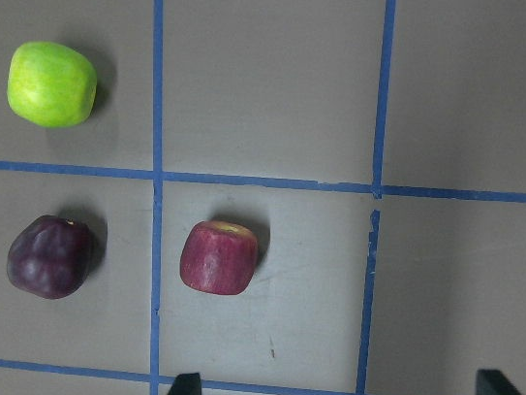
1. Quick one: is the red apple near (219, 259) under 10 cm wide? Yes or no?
yes
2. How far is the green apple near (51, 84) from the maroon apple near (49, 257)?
16.9 cm
